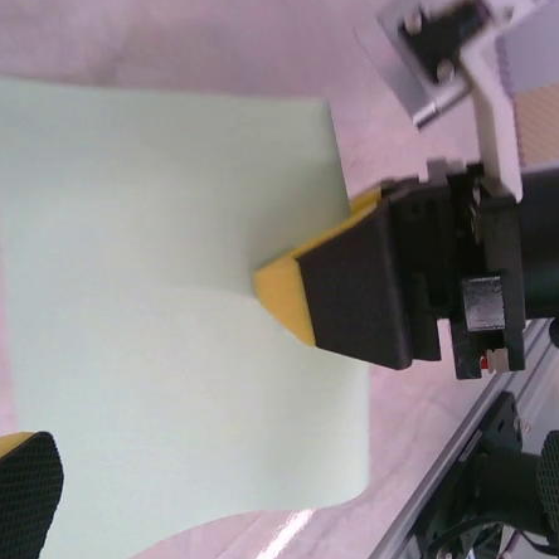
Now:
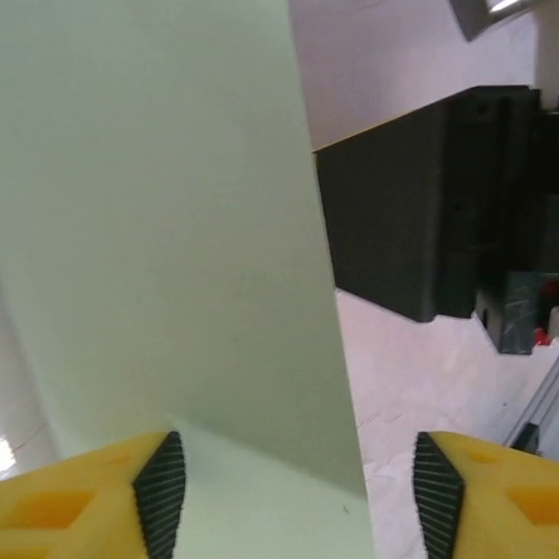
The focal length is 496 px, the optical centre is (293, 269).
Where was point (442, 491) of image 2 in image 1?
on the gripper
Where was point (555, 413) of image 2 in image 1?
[537, 387]
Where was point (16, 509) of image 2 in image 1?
on the gripper
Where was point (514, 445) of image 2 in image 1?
[488, 411]
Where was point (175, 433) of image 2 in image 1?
on the gripper
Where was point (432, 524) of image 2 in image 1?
on the gripper
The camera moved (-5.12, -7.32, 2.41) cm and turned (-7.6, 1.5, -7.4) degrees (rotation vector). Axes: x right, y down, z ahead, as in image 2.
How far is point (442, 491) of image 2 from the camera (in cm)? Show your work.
In image 1: it moves with the camera, so can't triangulate
Depth ≈ 7.8 cm
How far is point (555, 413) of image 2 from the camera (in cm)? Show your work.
In image 1: (537, 387)
Lens distortion: small
Without the rotation = (537, 387) rotated by (7.6, -1.5, 7.4) degrees = (503, 347)
Shift in y = 347 − 413 = -66 px
Pixels from centre = 347 − 269 = 78 px
Depth = (focal length × move down − pixels from centre × move ahead) / shift = (496 × (-7.32) − 78 × 2.41) / (-66) = (-3630.72 − 187.98) / (-66) = -3818.7 / (-66) = 57.9 cm
